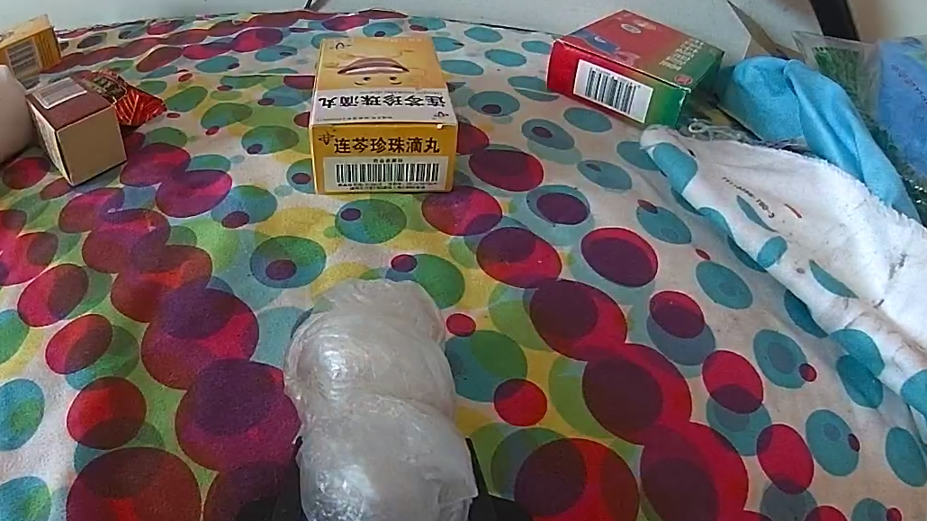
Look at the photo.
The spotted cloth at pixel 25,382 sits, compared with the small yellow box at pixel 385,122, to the left in the photo.
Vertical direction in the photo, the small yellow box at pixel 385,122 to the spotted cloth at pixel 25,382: down.
